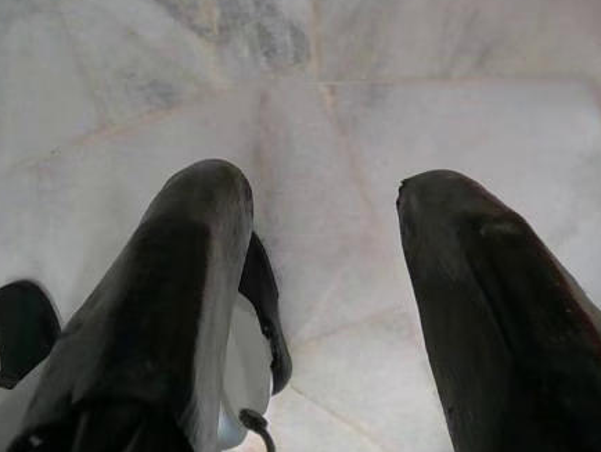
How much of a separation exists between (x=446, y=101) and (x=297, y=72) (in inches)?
6.93

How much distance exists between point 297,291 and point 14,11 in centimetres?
46.3

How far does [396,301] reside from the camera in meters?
0.666

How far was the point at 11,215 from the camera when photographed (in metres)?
0.661

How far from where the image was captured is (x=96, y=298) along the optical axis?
0.214 feet

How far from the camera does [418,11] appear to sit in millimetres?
635

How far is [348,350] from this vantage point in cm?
67.2

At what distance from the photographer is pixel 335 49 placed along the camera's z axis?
63.9 centimetres

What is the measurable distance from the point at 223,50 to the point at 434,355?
1.994 ft

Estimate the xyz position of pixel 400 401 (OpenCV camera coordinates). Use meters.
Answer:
(0.117, 0.204, 0.676)

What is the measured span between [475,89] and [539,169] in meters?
0.120

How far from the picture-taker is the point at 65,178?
0.657 meters

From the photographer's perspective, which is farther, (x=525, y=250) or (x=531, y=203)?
(x=531, y=203)

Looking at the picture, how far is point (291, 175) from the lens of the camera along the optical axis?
25.73 inches

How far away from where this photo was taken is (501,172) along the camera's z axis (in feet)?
2.141

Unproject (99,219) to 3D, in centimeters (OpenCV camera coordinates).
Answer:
(-23.5, -0.8, 66.1)

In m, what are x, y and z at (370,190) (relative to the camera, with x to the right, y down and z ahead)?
(0.081, -0.041, 0.654)

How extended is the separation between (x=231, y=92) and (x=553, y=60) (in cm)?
37.4

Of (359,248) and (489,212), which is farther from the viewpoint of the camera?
(359,248)

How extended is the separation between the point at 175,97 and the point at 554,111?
44.1 cm

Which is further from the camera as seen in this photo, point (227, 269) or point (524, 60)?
point (524, 60)
